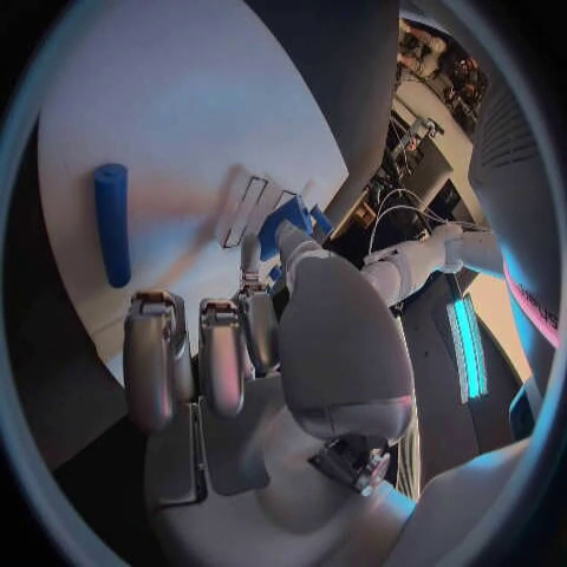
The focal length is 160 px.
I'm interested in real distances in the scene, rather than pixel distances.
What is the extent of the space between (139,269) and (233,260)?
0.102m

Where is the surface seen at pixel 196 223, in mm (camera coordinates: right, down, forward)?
(-58, -33, 100)

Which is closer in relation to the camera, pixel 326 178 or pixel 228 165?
pixel 228 165

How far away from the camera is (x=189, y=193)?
0.081 metres

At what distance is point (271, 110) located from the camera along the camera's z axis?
0.079m

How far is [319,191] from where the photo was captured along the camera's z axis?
22.6cm

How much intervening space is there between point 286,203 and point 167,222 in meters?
0.096

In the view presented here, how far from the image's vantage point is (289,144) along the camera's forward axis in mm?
114

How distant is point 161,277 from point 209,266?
50mm

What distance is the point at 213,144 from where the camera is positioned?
0.233 ft

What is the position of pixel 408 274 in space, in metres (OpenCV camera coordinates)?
(0.306, -0.016, 0.306)

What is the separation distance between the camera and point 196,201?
0.089m

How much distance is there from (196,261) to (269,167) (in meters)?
0.089

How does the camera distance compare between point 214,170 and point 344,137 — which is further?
point 344,137

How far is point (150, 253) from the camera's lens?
3.23 inches

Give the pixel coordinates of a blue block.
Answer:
[287, 220]

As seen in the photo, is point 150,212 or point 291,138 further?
point 291,138

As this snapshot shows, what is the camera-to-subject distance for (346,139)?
0.176 m
